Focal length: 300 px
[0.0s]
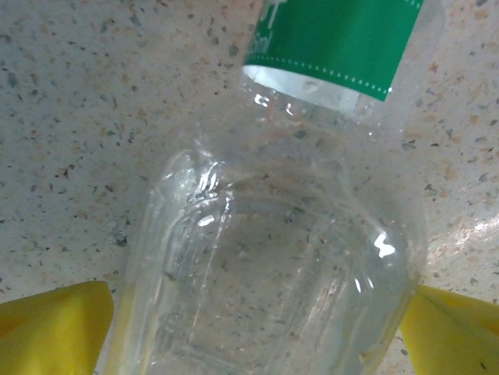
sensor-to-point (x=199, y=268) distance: 11.8 centimetres.
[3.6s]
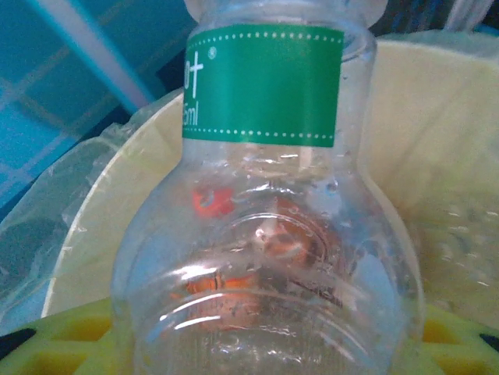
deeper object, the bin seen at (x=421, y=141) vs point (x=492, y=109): The bin seen at (x=421, y=141).
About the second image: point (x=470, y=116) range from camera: 16.5 centimetres.
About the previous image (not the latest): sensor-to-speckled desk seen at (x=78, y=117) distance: 11.3 centimetres.
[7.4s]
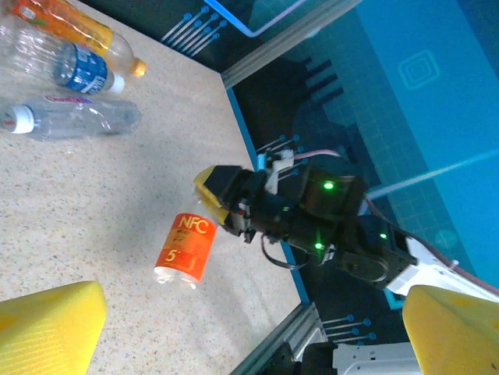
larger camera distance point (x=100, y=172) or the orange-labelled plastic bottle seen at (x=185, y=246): Point (x=100, y=172).
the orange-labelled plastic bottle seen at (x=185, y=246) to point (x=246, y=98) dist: 69.2 centimetres.
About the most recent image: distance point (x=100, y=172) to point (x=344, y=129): 61.4 centimetres.
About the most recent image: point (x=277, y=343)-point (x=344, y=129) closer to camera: Point (x=277, y=343).
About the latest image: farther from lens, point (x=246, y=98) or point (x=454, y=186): Point (x=246, y=98).
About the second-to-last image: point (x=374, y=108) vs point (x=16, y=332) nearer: Point (x=16, y=332).
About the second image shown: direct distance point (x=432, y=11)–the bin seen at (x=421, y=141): 36.1 centimetres.
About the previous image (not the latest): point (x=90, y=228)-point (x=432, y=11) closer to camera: Point (x=90, y=228).
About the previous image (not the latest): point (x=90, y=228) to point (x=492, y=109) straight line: 21.8 centimetres.
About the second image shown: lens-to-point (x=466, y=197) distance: 19.5 centimetres.
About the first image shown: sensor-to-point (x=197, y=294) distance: 12.0 centimetres.
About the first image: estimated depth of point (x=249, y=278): 11.6 centimetres.
